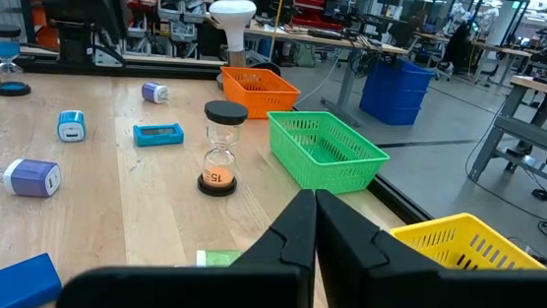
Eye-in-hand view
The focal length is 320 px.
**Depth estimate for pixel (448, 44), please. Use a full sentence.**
In camera coordinates, pixel (448, 44) has a depth of 15.8 feet.

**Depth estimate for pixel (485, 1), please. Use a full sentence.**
In camera coordinates, pixel (485, 1) has a depth of 15.0 feet.

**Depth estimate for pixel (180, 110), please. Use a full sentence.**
In camera coordinates, pixel (180, 110) has a depth of 1.9 feet.

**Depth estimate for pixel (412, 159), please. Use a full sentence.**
In camera coordinates, pixel (412, 159) has a depth of 9.2 feet.

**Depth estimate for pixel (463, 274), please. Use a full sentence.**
In camera coordinates, pixel (463, 274) has a depth of 0.1 feet.

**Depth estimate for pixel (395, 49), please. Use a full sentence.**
In camera coordinates, pixel (395, 49) has a depth of 10.0 feet.

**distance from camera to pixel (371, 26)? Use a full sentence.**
The depth of pixel (371, 26) is 11.1 feet.

